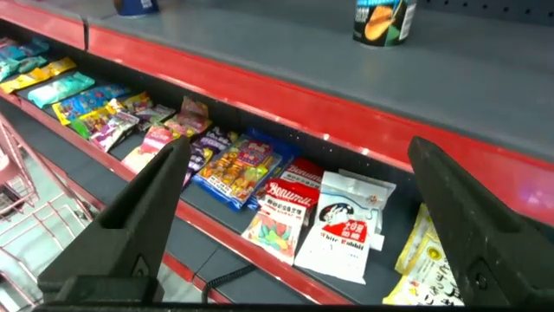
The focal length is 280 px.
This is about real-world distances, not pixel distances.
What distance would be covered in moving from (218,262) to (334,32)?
84.1 cm

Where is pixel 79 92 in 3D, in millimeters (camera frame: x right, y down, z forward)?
(-772, -252, 1099)

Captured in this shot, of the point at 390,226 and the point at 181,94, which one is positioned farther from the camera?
the point at 181,94

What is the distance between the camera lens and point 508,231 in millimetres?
79

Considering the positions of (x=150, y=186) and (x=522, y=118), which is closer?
(x=150, y=186)

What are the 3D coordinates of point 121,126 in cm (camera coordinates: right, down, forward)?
(-48.3, -9.3, 87.7)

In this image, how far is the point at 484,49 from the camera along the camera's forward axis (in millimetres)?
336

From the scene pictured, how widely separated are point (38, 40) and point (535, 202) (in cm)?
188.9

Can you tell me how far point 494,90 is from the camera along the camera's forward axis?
0.867 ft

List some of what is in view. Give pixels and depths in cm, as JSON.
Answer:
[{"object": "green can", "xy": [383, 20], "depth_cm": 31.0}]

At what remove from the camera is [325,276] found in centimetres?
55.8

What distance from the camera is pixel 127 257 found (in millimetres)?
75

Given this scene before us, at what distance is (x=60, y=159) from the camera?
1400 mm

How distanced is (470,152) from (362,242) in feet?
1.281

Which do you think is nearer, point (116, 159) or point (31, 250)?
point (116, 159)

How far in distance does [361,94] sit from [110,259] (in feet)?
0.765

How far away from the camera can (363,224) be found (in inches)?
23.07

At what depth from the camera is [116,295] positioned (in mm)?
62
